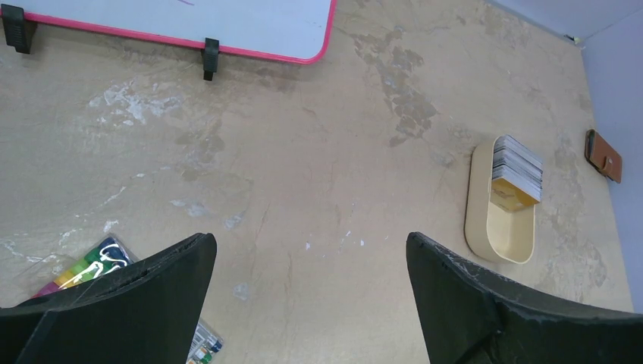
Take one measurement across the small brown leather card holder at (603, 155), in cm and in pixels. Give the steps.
Actual span ≈ 10.9 cm
Edge pixels: (585, 140), (621, 175)
Span in pixels = √((621 − 585)² + (175 − 140)²) = 50 px
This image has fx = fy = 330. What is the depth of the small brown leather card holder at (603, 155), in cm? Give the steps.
Depth = focal length × actual span / span in pixels = 330 × 10.9 / 50 = 71.9 cm
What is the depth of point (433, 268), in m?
0.111
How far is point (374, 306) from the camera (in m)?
0.384
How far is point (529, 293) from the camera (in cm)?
8.0
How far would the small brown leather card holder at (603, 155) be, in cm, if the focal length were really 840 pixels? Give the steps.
Depth = focal length × actual span / span in pixels = 840 × 10.9 / 50 = 183.1 cm
